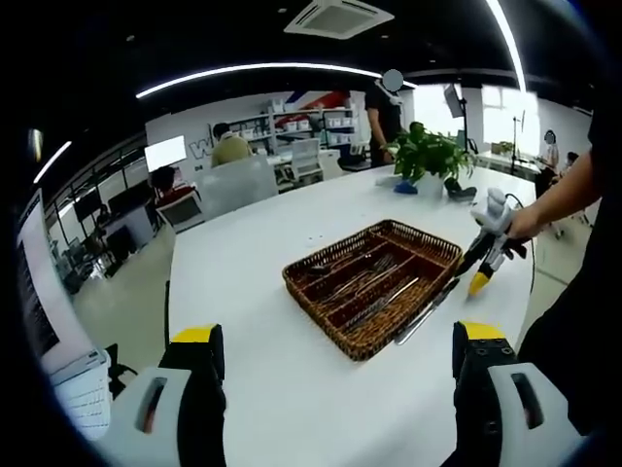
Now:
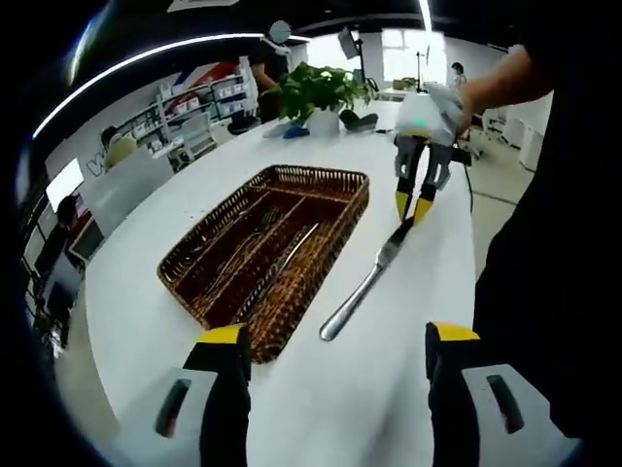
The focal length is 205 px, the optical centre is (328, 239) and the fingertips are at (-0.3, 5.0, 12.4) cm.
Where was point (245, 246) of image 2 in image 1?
[361, 278]
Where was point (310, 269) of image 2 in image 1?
[410, 309]
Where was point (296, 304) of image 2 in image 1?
[393, 329]
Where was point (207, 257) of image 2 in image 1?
[332, 277]
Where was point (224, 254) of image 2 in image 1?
[342, 278]
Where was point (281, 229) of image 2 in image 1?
[394, 274]
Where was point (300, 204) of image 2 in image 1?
[410, 260]
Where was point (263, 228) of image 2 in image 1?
[376, 268]
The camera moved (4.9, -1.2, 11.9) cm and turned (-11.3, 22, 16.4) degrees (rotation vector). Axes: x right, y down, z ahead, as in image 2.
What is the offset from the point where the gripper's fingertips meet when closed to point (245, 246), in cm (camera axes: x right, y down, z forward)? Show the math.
In image 1: (361, 278)
Lens distortion: too large to triangulate
Depth by eye: about 33.0 cm
Right of the camera: about -14.3 cm
Down from the camera: about 1.3 cm
From the fingertips = (right, down, depth) - fingertips = (-14.3, 1.3, 33.0) - (-0.3, 5.0, 12.4) = (-14.0, -3.7, 20.6) cm
Is that point where the fingertips would close? no
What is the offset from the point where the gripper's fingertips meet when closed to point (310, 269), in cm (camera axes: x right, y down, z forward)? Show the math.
In image 1: (410, 309)
Lens distortion: too large to triangulate
Depth by eye: about 23.1 cm
Right of the camera = (x - centre x) * depth / focal length = (310 - 328) * 23.1 / 205 = -2.0 cm
Down from the camera = (y - centre y) * depth / focal length = (269 - 239) * 23.1 / 205 = 3.4 cm
From the fingertips = (right, down, depth) - fingertips = (-2.0, 3.4, 23.1) - (-0.3, 5.0, 12.4) = (-1.7, -1.6, 10.7) cm
Is that point where the fingertips would close? no
